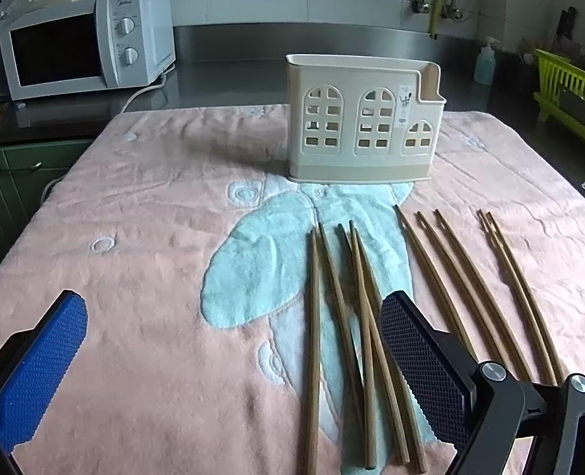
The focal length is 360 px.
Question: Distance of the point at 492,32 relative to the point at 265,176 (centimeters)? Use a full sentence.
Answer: The estimated distance from the point at 492,32 to the point at 265,176 is 111.7 centimeters.

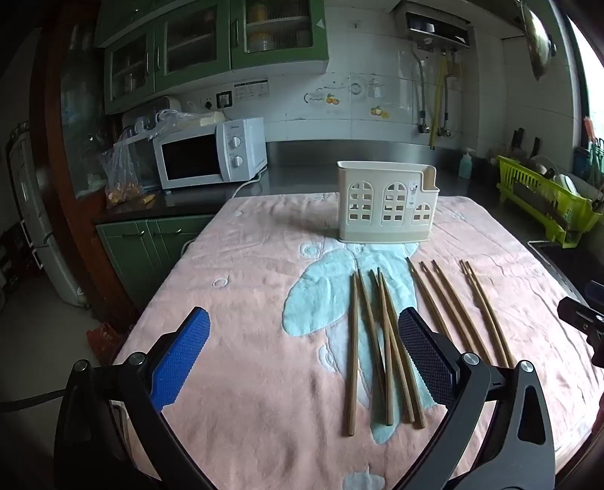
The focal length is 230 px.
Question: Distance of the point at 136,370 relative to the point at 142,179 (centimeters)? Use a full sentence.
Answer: The estimated distance from the point at 136,370 to the point at 142,179 is 124.5 centimeters.

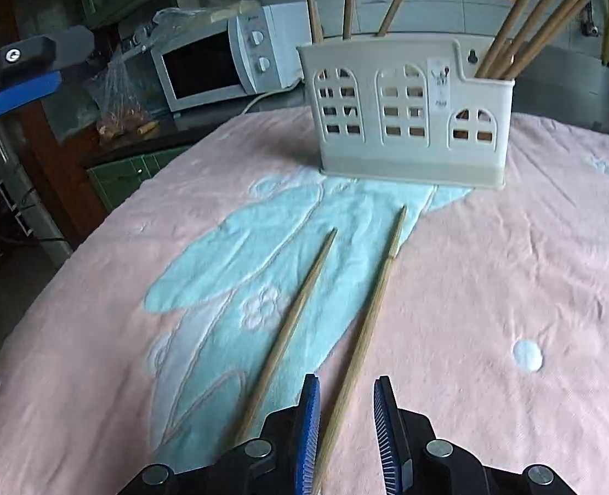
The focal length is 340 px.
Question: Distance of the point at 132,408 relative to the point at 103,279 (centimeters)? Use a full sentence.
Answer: The estimated distance from the point at 132,408 to the point at 103,279 is 17.6 centimeters.

